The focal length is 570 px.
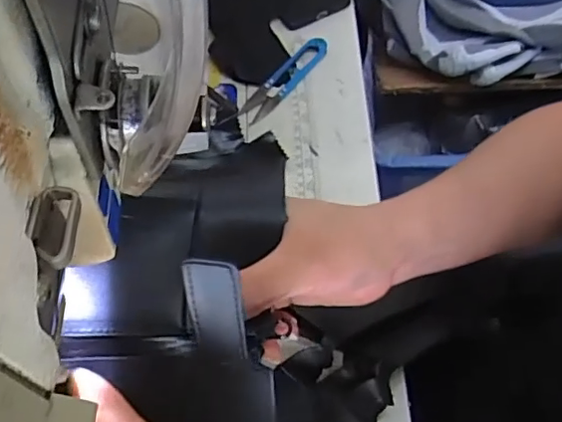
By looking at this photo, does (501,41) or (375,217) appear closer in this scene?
(375,217)

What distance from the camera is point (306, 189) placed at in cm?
50.0

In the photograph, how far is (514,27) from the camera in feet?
2.473

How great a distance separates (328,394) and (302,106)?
0.268m

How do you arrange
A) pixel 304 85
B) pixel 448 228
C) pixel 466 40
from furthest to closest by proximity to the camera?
pixel 466 40 > pixel 304 85 > pixel 448 228

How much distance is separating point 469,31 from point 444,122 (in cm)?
13.7

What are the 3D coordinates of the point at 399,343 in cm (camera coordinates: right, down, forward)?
(8.3, 9.4, 40.0)

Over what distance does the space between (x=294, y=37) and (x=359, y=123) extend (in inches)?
5.02

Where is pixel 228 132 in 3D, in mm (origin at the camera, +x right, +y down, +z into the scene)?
(-46, -69, 500)

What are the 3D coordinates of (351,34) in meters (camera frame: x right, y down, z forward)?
(0.072, -0.181, 0.580)

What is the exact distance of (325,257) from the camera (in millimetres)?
274

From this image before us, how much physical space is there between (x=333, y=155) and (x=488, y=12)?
0.431 meters

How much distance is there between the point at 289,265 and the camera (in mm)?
265

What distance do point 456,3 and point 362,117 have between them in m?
0.399

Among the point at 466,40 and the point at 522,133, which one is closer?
the point at 522,133

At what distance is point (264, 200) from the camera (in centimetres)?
29.8

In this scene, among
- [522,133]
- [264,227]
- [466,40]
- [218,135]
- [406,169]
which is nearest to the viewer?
[264,227]

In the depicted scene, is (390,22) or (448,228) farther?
(390,22)

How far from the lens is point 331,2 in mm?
587

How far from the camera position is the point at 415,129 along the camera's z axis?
853 millimetres

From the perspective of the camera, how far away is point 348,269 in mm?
279

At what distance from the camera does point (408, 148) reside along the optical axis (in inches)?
32.73

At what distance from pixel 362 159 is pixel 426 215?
0.634ft
